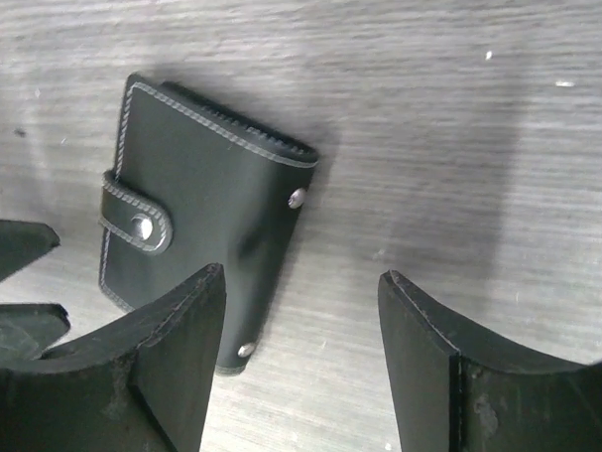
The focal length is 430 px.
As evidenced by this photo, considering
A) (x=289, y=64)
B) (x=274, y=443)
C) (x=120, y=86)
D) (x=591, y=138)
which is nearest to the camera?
(x=591, y=138)

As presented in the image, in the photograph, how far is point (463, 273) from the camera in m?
0.14

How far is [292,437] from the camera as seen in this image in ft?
0.65

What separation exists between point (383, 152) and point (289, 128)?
0.116 feet

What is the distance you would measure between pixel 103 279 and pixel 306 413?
111mm

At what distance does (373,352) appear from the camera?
0.548 feet

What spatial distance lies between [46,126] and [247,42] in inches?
4.65

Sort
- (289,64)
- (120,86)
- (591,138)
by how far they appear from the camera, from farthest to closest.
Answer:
(120,86), (289,64), (591,138)

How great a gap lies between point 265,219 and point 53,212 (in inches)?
5.44

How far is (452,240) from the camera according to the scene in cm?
14.1

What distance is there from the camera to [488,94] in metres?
0.12

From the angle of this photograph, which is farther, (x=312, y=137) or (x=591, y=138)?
(x=312, y=137)

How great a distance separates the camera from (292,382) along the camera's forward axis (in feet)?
0.62

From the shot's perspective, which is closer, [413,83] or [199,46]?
[413,83]

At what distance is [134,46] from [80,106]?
0.141 feet

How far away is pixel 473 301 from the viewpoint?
144mm

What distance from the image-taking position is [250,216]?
0.15 meters

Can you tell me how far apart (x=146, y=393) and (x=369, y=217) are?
0.10 meters

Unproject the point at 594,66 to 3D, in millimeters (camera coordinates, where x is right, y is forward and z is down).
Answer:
(78, 111, -42)

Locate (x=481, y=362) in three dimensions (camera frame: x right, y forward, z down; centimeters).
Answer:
(2.8, 6.5, 2.1)

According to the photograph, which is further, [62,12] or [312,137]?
[62,12]

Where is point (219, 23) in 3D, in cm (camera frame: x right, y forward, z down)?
(-2.9, 15.3, -7.2)

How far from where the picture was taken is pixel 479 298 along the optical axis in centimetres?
14.3
